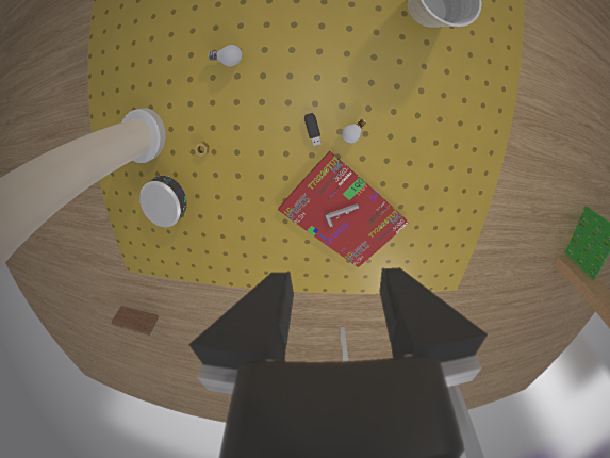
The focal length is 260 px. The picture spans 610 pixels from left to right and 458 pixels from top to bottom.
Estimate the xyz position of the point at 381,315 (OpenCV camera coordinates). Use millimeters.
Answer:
(546, 643, 1784)

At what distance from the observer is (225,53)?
0.28 metres

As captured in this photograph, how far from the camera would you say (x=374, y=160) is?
0.37 meters

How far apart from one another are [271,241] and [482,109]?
1.385 ft

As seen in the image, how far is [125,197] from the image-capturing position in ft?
1.40

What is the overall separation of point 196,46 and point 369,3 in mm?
255

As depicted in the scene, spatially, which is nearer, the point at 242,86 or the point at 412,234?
the point at 242,86

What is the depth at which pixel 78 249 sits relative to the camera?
165.2 cm

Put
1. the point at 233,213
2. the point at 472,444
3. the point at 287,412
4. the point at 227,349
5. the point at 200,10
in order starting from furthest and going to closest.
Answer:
the point at 472,444
the point at 233,213
the point at 200,10
the point at 227,349
the point at 287,412

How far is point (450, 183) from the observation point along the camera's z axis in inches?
15.15

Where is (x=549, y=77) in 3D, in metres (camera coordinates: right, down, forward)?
(1.415, -0.872, 0.841)

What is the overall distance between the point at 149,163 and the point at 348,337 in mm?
1905

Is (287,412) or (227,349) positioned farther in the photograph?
(227,349)

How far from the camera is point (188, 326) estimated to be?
77.41 inches

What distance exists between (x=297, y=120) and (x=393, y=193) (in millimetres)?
189

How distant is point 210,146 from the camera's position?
37.4 cm

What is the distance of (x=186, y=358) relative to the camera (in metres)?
2.27
